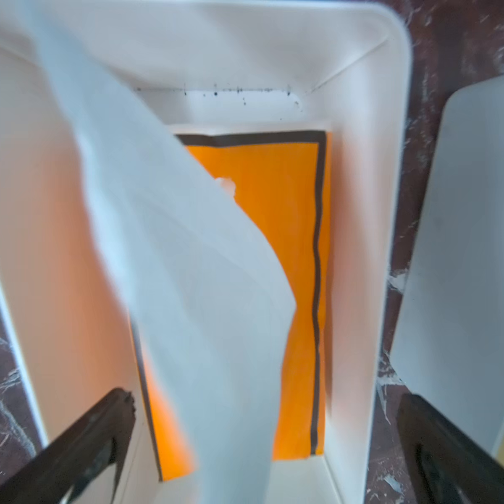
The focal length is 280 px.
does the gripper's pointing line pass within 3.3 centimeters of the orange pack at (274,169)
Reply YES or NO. NO
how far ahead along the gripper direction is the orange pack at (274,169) 2 inches
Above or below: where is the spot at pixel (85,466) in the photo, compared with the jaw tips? below
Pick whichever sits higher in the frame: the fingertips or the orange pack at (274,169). the orange pack at (274,169)
